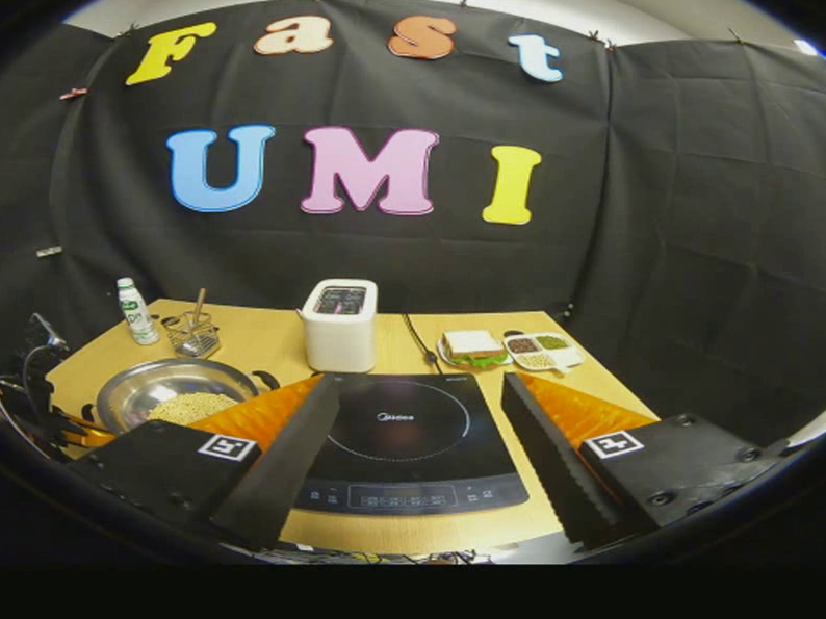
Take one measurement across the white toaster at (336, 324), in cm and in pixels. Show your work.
Actual size ≈ 12.0 cm
Edge pixels: (303, 324), (374, 326)
Size in pixels = √((374 - 303)² + (326 - 324)²) = 71 px
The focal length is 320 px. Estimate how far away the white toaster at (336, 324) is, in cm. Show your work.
Distance from the camera = focal length × actual size / size in pixels = 320 × 12.0 / 71 = 54.1 cm
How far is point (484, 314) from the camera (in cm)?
87.6
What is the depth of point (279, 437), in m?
0.08
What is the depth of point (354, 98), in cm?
67.6
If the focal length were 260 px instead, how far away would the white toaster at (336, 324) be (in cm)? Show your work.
Distance from the camera = focal length × actual size / size in pixels = 260 × 12.0 / 71 = 43.9 cm
